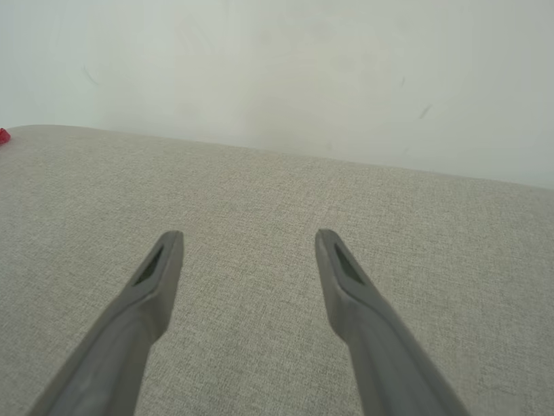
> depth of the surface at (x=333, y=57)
Around 40.9 cm.
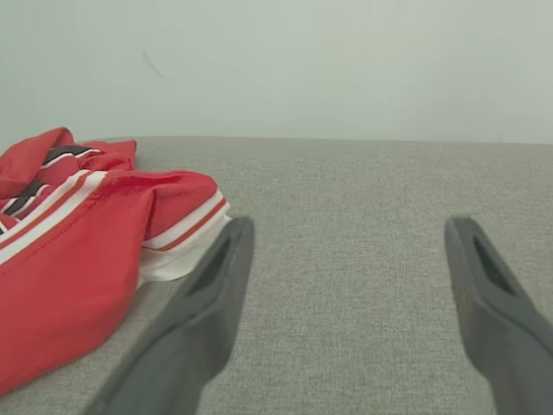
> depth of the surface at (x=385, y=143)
Around 42.9 cm.
